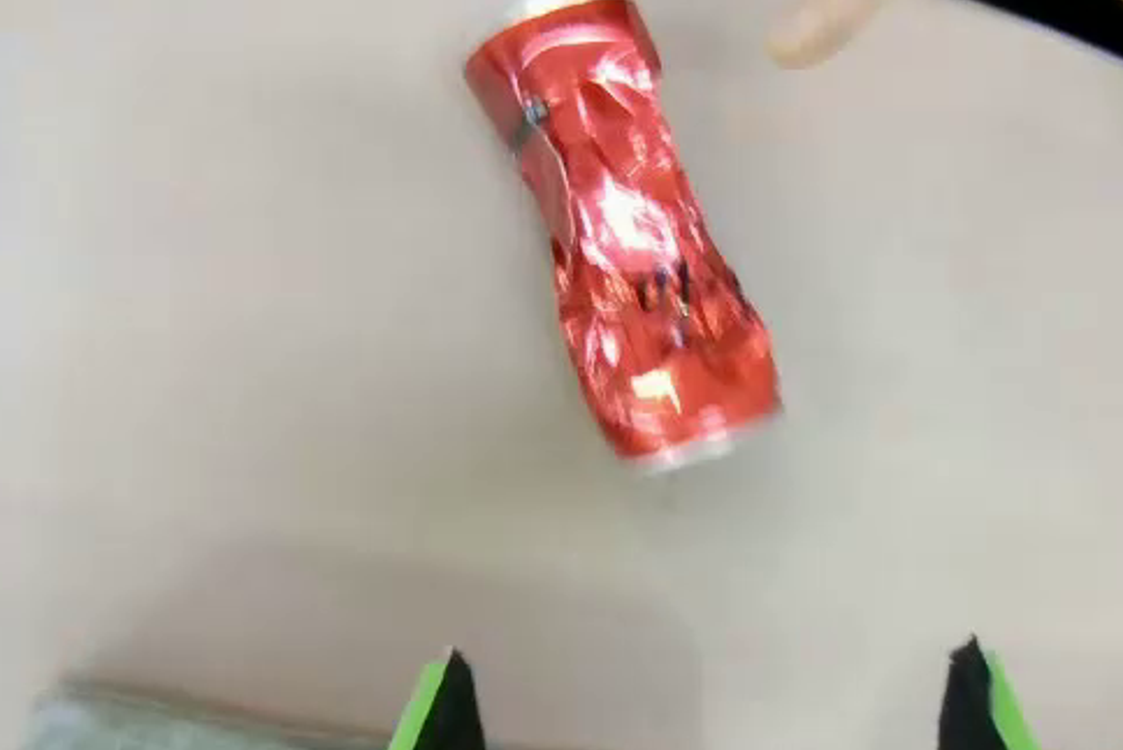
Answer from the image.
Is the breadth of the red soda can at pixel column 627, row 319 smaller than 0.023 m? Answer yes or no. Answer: No.
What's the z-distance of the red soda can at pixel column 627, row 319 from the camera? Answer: Roughly 213 mm.
